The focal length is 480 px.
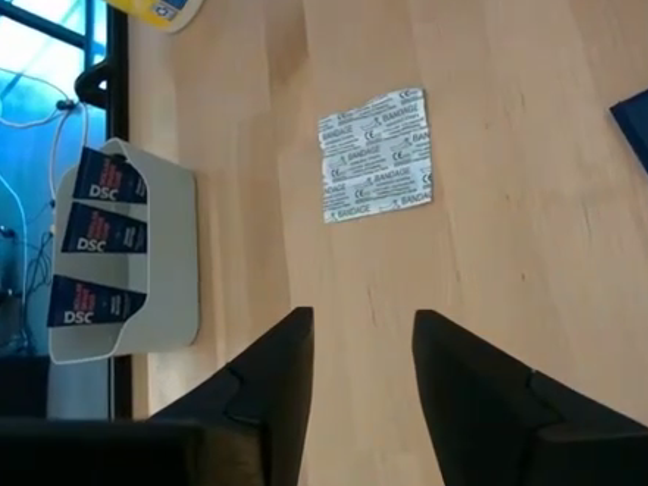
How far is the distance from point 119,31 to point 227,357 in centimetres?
46.1

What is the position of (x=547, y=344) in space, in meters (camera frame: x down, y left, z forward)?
(0.054, -0.119, 0.254)

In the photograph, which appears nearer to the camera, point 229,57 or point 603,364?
point 603,364

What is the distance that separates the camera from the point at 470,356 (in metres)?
0.080

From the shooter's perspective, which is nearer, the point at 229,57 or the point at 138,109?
the point at 229,57

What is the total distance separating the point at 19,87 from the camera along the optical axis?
3.391 meters

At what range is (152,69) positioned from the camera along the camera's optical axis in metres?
0.565

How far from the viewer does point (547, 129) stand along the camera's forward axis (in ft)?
0.882

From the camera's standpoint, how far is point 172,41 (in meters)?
0.541

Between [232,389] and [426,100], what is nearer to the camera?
[232,389]

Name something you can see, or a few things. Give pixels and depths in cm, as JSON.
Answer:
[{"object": "silvery packet", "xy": [375, 153], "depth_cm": 34.1}]

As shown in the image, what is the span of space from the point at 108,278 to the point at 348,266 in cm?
25.9

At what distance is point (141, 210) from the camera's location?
1.534 ft

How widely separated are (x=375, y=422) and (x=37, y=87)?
12.049 ft

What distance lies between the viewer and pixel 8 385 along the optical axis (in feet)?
8.036

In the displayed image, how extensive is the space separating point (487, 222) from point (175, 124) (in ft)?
1.198

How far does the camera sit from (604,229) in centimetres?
24.4

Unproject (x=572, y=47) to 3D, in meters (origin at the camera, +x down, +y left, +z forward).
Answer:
(-0.109, -0.139, 0.266)
